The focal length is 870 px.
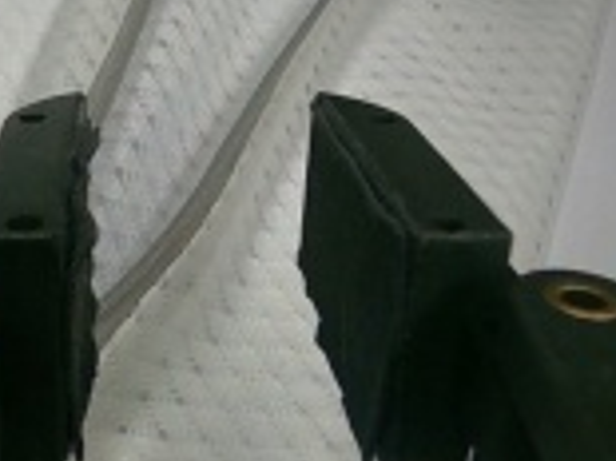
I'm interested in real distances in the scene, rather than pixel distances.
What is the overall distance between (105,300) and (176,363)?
18 mm

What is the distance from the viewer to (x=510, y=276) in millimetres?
85

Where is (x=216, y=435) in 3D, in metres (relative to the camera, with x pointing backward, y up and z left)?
(-0.152, -0.036, 0.016)

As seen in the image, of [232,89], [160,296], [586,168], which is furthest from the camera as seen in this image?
[586,168]

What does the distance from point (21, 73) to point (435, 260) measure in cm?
11.8

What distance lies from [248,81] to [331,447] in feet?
0.267

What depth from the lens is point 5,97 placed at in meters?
0.169

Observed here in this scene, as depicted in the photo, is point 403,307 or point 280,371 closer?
point 403,307

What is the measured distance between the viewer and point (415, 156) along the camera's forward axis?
9.9 cm

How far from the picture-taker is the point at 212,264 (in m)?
0.168

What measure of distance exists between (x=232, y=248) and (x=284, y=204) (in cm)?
1.6

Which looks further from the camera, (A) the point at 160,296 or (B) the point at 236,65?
(B) the point at 236,65

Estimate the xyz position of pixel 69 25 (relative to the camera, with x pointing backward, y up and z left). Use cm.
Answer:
(-17.9, 4.4, 5.1)

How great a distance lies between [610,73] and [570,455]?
7.30 inches

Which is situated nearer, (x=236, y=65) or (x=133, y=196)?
(x=133, y=196)

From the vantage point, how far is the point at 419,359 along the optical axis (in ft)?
0.290

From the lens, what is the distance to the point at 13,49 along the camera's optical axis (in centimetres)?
17.5

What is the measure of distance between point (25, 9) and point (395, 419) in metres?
0.132

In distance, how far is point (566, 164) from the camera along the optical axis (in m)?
0.214

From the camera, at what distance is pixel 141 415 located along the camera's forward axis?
0.149 metres

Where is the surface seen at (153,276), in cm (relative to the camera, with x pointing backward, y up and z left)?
(-16.3, -0.9, 3.0)

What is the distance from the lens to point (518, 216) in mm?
200

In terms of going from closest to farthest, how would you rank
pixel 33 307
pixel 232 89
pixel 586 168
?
1. pixel 33 307
2. pixel 232 89
3. pixel 586 168
